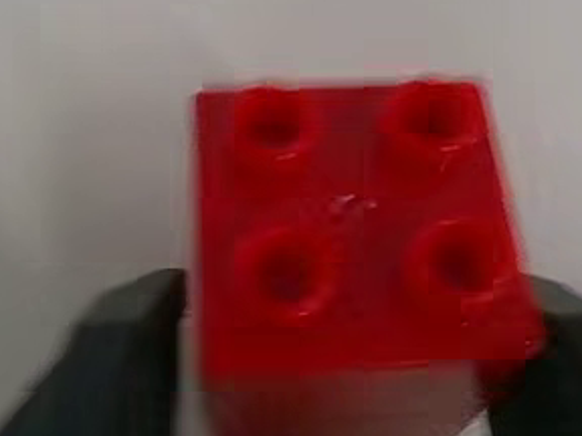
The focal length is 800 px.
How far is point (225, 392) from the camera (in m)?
0.08
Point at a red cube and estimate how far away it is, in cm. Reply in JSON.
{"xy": [350, 253], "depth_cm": 7.9}
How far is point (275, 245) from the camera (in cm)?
7.7
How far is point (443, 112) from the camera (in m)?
0.09
